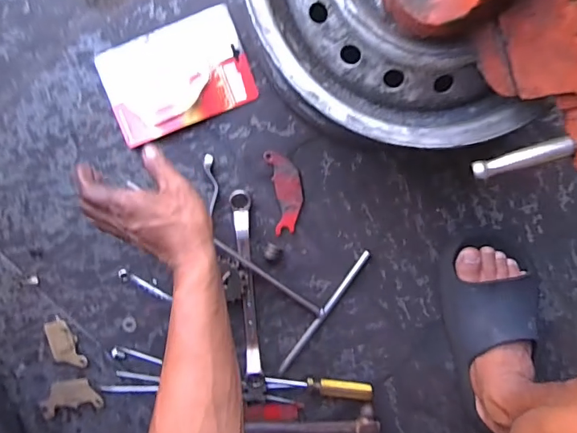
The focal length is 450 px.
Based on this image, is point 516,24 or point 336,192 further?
point 336,192

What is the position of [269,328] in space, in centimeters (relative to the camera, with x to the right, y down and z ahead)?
(-2.5, 14.8, 59.1)

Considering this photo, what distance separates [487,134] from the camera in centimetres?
43.1

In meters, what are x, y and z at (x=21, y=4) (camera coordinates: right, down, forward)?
(-0.317, -0.252, 0.526)

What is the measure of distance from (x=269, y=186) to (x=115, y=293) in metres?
0.240

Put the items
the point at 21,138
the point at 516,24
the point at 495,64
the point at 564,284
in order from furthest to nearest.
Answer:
the point at 564,284
the point at 21,138
the point at 495,64
the point at 516,24

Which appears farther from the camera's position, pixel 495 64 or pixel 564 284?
pixel 564 284

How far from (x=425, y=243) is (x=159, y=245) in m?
0.344

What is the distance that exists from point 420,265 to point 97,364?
0.443 m

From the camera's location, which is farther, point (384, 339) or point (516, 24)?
point (384, 339)

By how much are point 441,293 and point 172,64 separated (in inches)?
17.47

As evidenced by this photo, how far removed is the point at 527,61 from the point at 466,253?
0.278 meters

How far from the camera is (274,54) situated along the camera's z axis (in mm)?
408

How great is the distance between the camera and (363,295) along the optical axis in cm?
59.3

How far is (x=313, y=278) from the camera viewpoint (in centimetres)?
58.4

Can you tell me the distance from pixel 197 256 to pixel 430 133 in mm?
249

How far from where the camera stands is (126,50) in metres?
0.534

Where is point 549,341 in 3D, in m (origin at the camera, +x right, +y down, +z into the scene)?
(0.349, 0.167, 0.609)

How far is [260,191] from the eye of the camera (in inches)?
22.38

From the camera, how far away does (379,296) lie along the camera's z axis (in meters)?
0.594

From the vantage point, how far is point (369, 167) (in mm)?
572

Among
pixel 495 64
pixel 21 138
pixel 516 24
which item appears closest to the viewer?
pixel 516 24

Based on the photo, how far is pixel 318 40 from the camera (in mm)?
428
